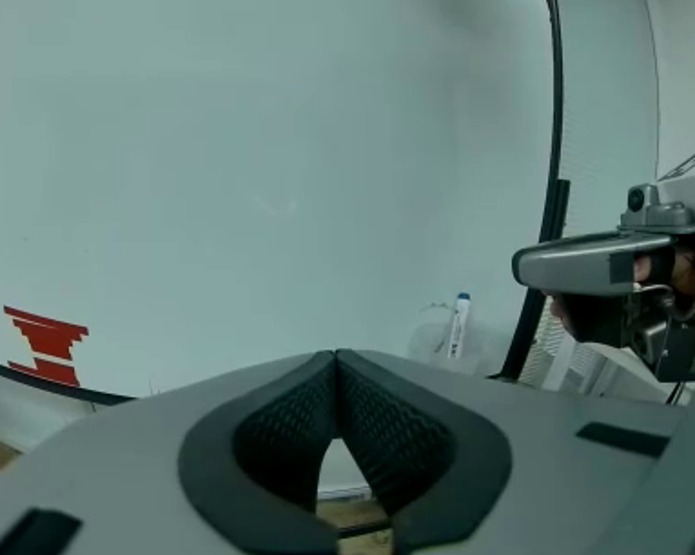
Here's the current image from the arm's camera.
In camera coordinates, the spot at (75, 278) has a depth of 204 mm.
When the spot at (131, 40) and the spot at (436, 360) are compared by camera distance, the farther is the spot at (436, 360).
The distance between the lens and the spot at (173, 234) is 221 mm.
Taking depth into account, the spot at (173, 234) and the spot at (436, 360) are 348 mm apart.
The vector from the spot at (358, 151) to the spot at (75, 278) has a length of 315 mm.
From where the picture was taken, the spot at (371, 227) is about 274 mm away.
